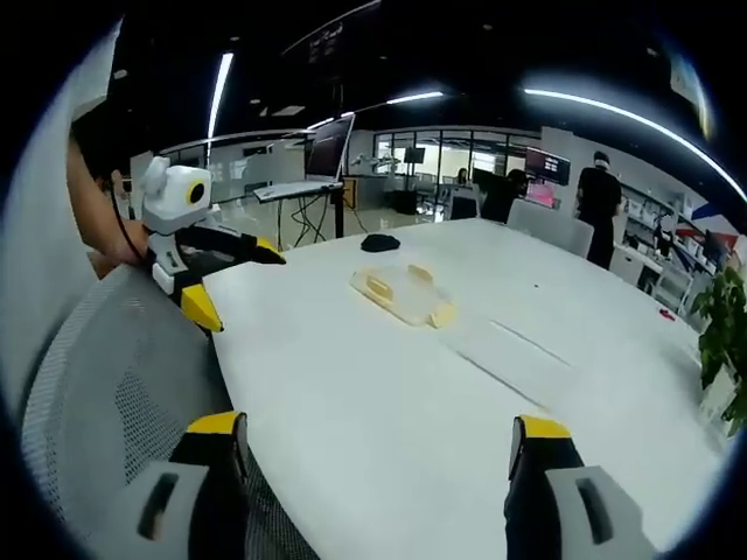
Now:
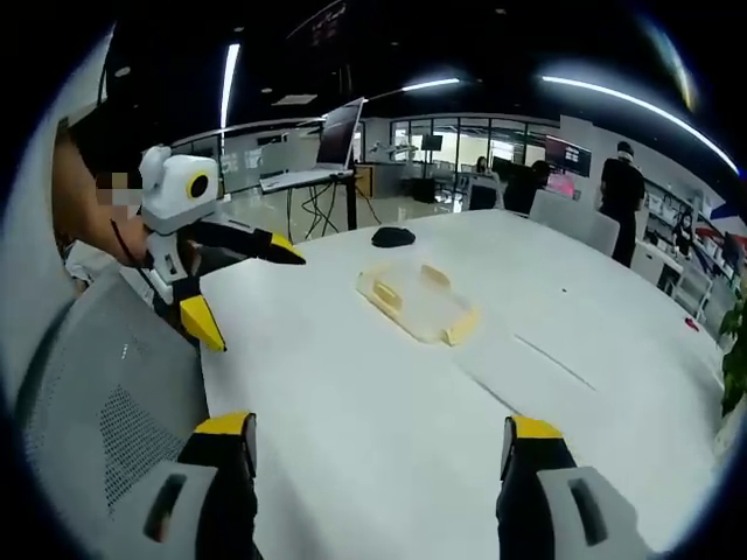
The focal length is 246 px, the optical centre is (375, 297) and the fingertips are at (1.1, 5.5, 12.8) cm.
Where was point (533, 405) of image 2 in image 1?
[515, 376]
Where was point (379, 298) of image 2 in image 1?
[372, 291]
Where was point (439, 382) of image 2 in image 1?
[428, 355]
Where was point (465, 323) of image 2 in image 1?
[446, 310]
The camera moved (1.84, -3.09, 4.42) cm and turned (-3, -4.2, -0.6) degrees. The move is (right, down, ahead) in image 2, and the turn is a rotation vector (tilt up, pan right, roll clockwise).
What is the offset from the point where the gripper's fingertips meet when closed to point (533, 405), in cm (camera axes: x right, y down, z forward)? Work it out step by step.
Match in image 1: (515, 376)
Lens distortion: too large to triangulate
Depth: about 20.3 cm
Right of the camera: about 16.8 cm
Down from the camera: about 11.5 cm
From the fingertips = (right, down, depth) - fingertips = (16.8, 11.5, 20.3) - (1.1, 5.5, 12.8) = (15.7, 6.0, 7.5) cm
If I closed now, would that point be between the fingertips? no
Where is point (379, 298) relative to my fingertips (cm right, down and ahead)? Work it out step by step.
Match in image 1: (372, 291)
Lens distortion: small
With the camera's turn undone = (372, 291) rotated by (3, 4.2, 0.6) degrees = (390, 278)
Parallax in y = 278 - 298 = -20 px
Pixels from centre = 278 - 297 = -19 px
Depth = (focal length * move down - pixels from centre * move ahead) / parallax = (246 * (-3.09) - (-19) * 4.42) / (-20) = (-760.14 - (-83.98)) / (-20) = -676.16 / (-20) = 33.8 cm
Right of the camera = (x - centre x) * depth / focal length = (379 - 375) * 33.8 / 246 = 0.5 cm
Down from the camera = (y - centre y) * depth / focal length = (298 - 297) * 33.8 / 246 = 0.1 cm
From the fingertips = (right, down, depth) - fingertips = (0.5, 0.1, 33.8) - (1.1, 5.5, 12.8) = (-0.6, -5.4, 21.0) cm
If I closed now, would that point be between the fingertips? no
